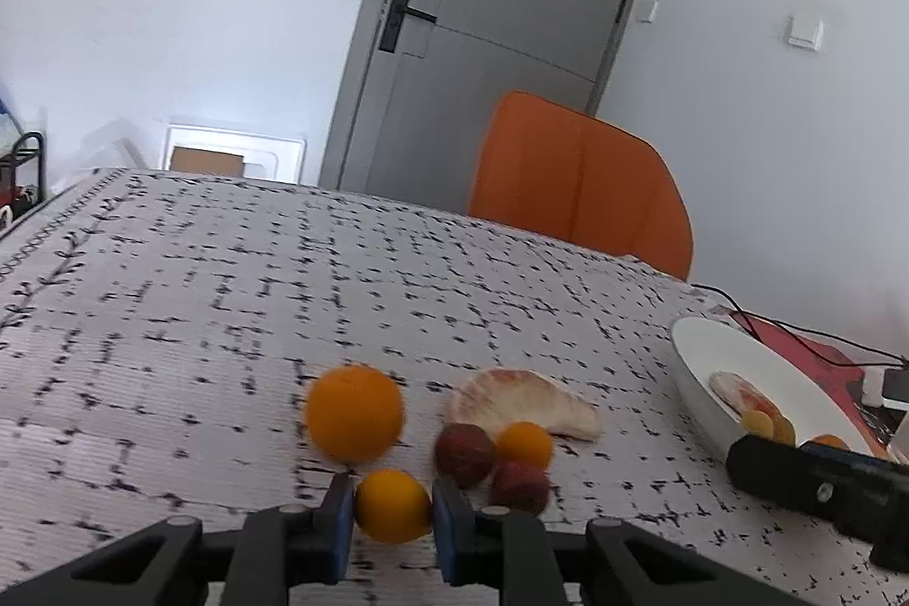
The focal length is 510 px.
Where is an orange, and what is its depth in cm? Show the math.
Position in the image: (353, 408)
Opposite edges: (304, 414), (403, 414)
Span in pixels = 403 − 304 = 99 px
Real span ≈ 3.7 cm
Depth = focal length × real span ÷ span in pixels = 510 × 3.7 ÷ 99 = 19.1 cm
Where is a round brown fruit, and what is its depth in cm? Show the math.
Position in the image: (463, 448)
Opposite edges: (439, 434), (489, 472)
Span in pixels = √((489 − 439)² + (472 − 434)²) = 63 px
Real span ≈ 2.4 cm
Depth = focal length × real span ÷ span in pixels = 510 × 2.4 ÷ 63 = 19.4 cm
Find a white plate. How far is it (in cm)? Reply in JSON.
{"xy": [708, 346], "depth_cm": 34.1}
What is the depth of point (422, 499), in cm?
13.8
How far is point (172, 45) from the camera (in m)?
1.25
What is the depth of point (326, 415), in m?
0.18
